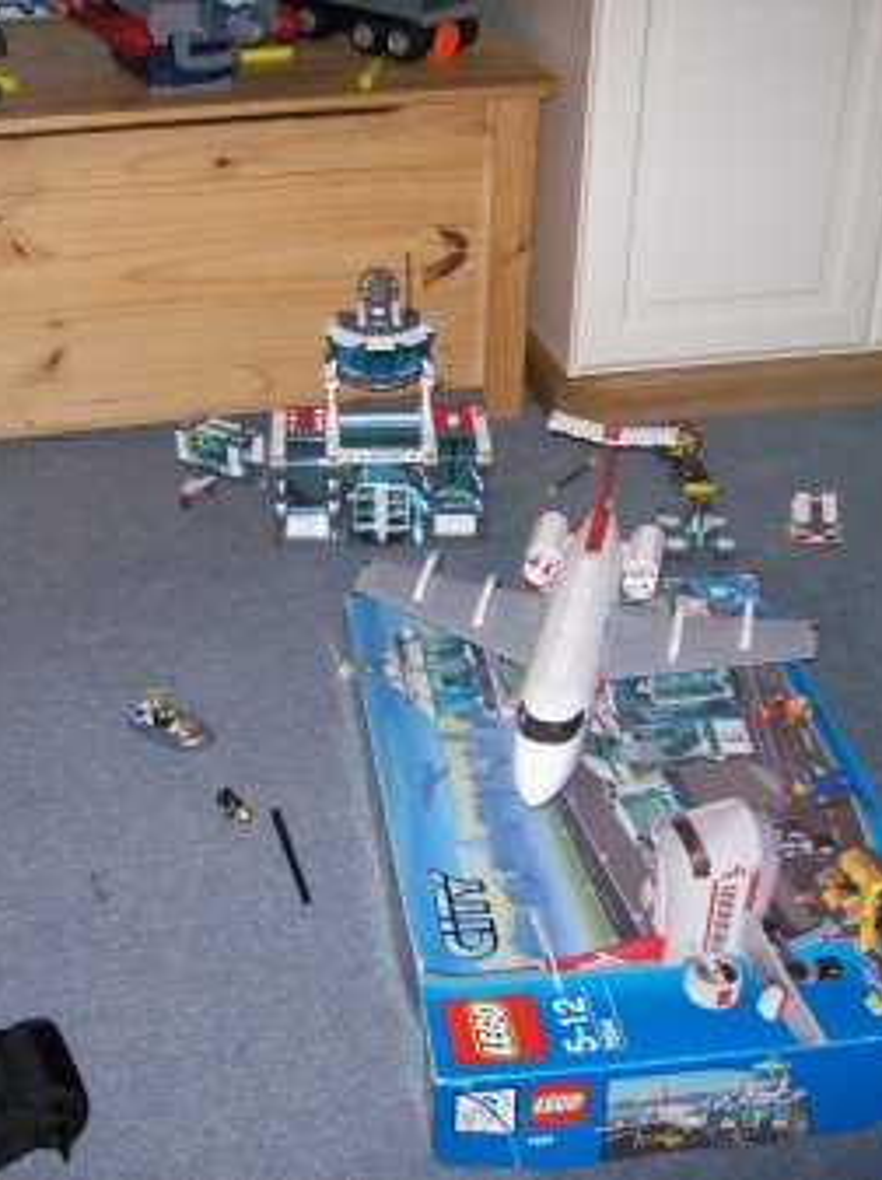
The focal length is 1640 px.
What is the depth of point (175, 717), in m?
1.608
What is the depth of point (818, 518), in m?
1.881
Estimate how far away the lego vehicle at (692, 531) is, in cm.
188.1
